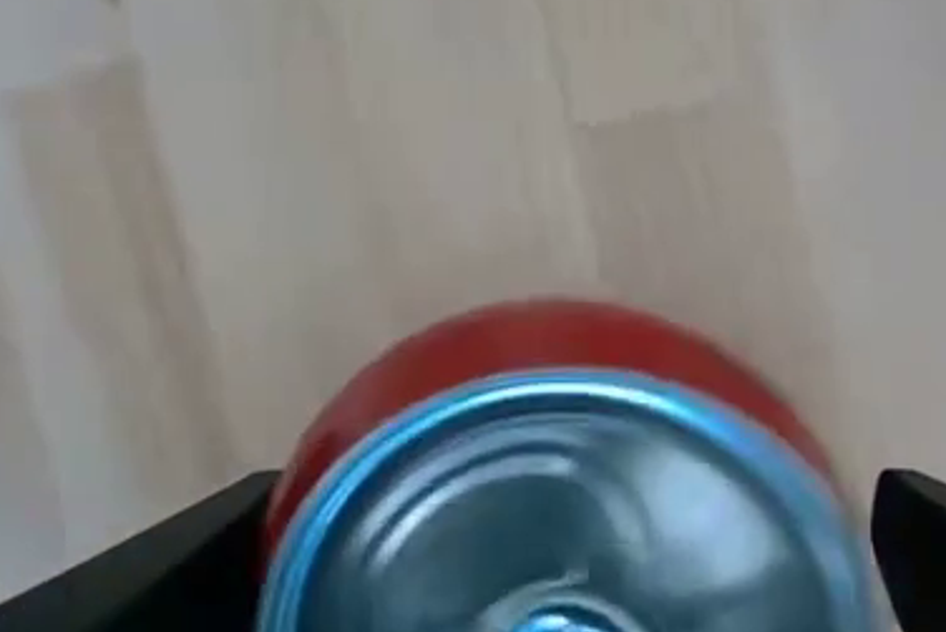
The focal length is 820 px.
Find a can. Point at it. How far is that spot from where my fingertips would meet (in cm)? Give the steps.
Where the fingertips would meet: pixel (587, 514), depth ≈ 10.9 cm
Can: pixel (567, 623), depth ≈ 9.0 cm
Ahead = object depth - fingertip depth = 9.0 - 10.9 = -1.9 cm
Right of the fingertips ≈ -0.4 cm
Down from the fingertips ≈ 0.9 cm
Total distance = √(ahead² + right² + down²) = √((-1.9)² + (-0.4)² + 0.9²) = 2.1 cm
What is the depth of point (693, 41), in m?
0.185
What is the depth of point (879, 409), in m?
0.189
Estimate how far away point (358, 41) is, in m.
0.188
